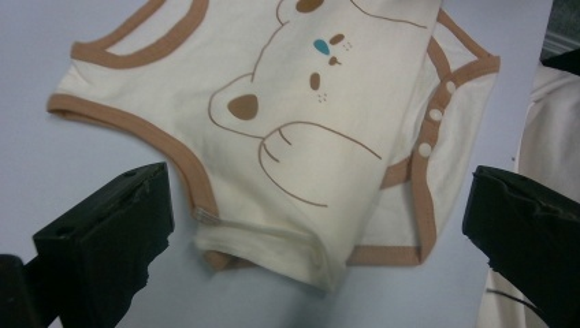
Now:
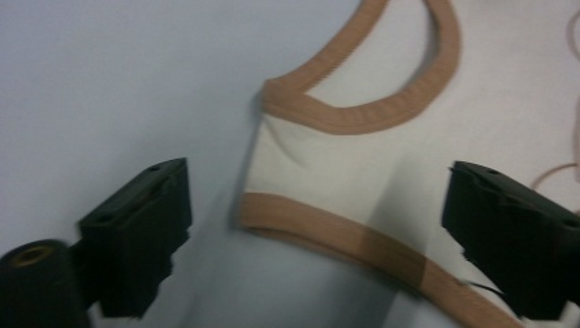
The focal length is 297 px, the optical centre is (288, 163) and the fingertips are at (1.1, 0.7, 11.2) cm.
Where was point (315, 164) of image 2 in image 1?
[99, 83]
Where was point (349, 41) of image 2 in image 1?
[137, 20]
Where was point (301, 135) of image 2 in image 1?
[94, 70]
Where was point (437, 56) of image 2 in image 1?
[188, 20]
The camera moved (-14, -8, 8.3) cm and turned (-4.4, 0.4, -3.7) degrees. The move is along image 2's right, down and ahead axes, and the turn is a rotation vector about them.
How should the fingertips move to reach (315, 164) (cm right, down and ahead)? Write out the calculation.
Same point in image 1: (99, 83)
Lens distortion: small
Corrected for the turn = (99, 83) rotated by (4.4, -0.4, 3.7) degrees = (98, 45)
Shift in x = 98 - 315 = -217 px
Pixels from centre = 98 - 288 = -190 px
Depth = (focal length * move right - pixels from centre * move ahead) / shift = (297 * (-14) - (-190) * 8.3) / (-217) = (-4158 - (-1577)) / (-217) = -2581 / (-217) = 11.9 cm
Right of the camera = (x - centre x) * depth / focal length = (315 - 288) * 11.9 / 297 = 1.1 cm
Down from the camera = (y - centre y) * depth / focal length = (164 - 163) * 11.9 / 297 = 0.0 cm
From the fingertips = (right, down, depth) - fingertips = (1.1, 0.0, 11.9) - (1.1, 0.7, 11.2) = (0.0, -0.7, 0.7) cm
Between the fingers? maybe
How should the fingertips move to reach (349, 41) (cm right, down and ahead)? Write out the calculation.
Same point in image 1: (137, 20)
Lens distortion: small
Corrected for the turn = (137, 20) rotated by (4.4, -0.4, 3.7) degrees = (139, -20)
Shift in x = 139 - 349 = -210 px
Pixels from centre = 139 - 288 = -149 px
Depth = (focal length * move right - pixels from centre * move ahead) / shift = (297 * (-14) - (-149) * 8.3) / (-210) = (-4158 - (-1236.7)) / (-210) = -2921.3 / (-210) = 13.9 cm
Right of the camera = (x - centre x) * depth / focal length = (349 - 288) * 13.9 / 297 = 2.9 cm
Down from the camera = (y - centre y) * depth / focal length = (41 - 163) * 13.9 / 297 = -5.7 cm
From the fingertips = (right, down, depth) - fingertips = (2.9, -5.7, 13.9) - (1.1, 0.7, 11.2) = (1.8, -6.4, 2.7) cm
Between the fingers? no
